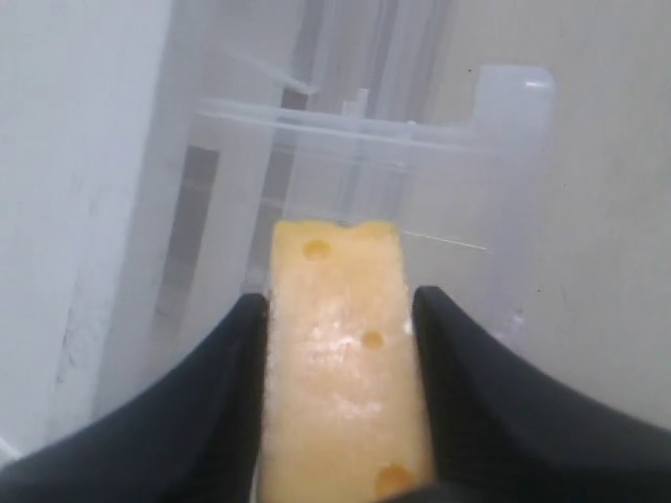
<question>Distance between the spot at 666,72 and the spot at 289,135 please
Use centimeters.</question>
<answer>Approx. 23cm</answer>
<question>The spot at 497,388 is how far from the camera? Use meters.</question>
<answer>Approx. 0.08m</answer>
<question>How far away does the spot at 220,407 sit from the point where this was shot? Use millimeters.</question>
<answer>Approx. 75mm</answer>
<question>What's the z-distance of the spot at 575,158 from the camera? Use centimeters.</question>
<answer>Approx. 33cm</answer>
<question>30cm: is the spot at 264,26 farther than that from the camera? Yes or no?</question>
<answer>No</answer>
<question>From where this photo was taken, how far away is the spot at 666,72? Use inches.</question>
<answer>Approx. 12in</answer>
